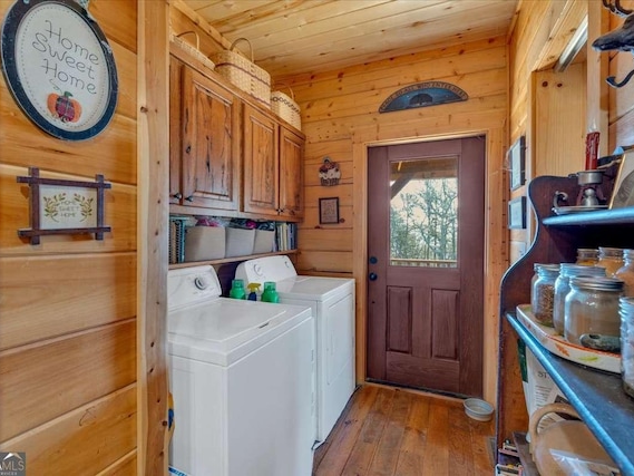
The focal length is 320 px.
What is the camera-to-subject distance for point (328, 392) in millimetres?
2022

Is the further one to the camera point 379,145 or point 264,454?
point 379,145

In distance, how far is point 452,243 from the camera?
8.21ft

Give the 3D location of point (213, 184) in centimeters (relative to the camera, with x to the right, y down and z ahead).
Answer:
(-58, -30, 173)

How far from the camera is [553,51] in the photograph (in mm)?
1445

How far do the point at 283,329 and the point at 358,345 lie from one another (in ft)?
4.68

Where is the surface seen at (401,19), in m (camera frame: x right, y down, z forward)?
(0.56, -1.44, 2.09)

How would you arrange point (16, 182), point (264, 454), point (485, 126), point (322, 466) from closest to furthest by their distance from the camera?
point (16, 182) < point (264, 454) < point (322, 466) < point (485, 126)

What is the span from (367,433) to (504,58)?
2.76 meters

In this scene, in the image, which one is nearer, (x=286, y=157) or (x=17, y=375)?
(x=17, y=375)

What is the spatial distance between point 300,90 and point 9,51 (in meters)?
2.45

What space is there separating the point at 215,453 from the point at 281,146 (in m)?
1.96

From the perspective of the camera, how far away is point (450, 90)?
2392 mm

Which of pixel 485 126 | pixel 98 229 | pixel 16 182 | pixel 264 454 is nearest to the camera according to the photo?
pixel 16 182

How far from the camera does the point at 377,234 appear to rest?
269 centimetres

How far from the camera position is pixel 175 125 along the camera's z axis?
4.90 feet

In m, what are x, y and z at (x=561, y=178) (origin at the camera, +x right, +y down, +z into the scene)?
(0.68, -0.16, 0.89)

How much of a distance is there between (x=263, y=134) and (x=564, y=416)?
2.07 meters

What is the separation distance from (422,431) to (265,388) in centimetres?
141

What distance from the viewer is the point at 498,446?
0.95m

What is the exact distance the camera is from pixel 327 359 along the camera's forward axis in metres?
2.01

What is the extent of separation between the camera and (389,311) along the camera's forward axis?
8.72 feet

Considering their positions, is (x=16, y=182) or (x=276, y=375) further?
(x=276, y=375)
